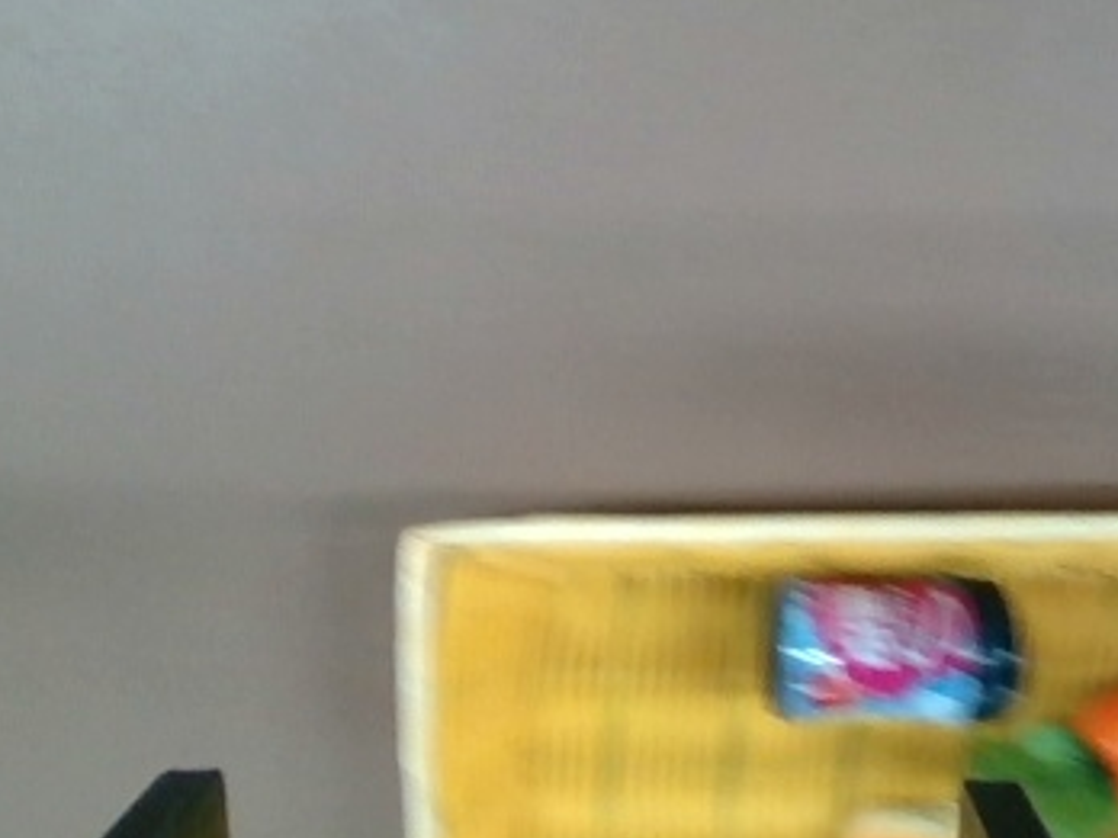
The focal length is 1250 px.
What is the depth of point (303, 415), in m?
0.43
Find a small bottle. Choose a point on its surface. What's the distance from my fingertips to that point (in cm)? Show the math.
Where the fingertips would meet: pixel (606, 807), depth ≈ 16.4 cm
Small bottle: pixel (920, 653), depth ≈ 39.7 cm
Ahead = object depth − fingertip depth = 39.7 − 16.4 = 23.3 cm
Right of the fingertips ≈ 8.5 cm
Down from the fingertips ≈ 3.6 cm
Straight-line distance = √(ahead² + right² + down²) = √(23.3² + 8.5² + 3.6²) = 25.1 cm
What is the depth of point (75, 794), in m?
0.45
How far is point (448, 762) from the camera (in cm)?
39.2
